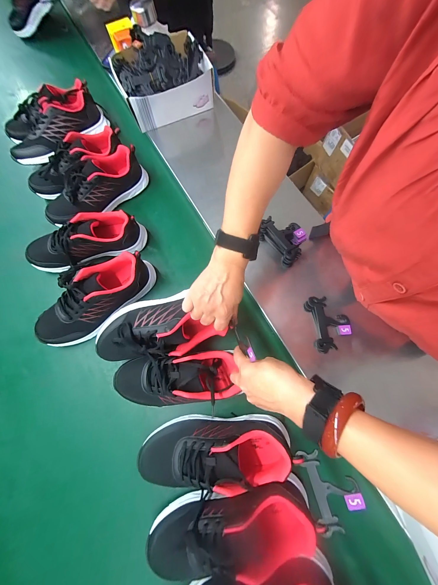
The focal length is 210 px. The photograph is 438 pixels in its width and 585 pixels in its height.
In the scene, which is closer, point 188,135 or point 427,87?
point 427,87

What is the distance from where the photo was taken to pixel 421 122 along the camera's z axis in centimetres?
15.6

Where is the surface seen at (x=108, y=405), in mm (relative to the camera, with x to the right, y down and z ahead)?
(-227, 232, 442)

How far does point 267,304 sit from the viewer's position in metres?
0.584

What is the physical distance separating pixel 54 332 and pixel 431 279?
0.562 m

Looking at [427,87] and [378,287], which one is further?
[378,287]

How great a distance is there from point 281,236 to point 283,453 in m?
0.376

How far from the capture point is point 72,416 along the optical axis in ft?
1.468

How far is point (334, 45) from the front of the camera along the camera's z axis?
0.176 meters

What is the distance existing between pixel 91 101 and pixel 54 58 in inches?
21.41

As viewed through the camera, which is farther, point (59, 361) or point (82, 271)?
point (59, 361)

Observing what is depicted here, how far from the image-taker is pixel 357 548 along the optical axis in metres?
0.380

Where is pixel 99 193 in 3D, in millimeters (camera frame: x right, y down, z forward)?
(-281, -233, 505)

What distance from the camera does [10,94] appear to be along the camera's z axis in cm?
72.3

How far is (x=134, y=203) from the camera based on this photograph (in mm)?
555

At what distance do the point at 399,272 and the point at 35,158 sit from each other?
79.9 cm

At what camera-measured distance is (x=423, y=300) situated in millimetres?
206

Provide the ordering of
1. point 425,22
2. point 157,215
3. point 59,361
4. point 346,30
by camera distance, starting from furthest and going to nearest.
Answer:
point 157,215
point 59,361
point 346,30
point 425,22

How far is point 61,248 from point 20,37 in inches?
40.91

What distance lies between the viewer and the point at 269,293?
1.883ft

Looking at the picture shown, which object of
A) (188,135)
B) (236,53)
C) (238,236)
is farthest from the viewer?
(236,53)

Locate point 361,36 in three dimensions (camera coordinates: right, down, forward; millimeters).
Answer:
(108, -194, 163)

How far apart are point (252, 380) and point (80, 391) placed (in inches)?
15.27
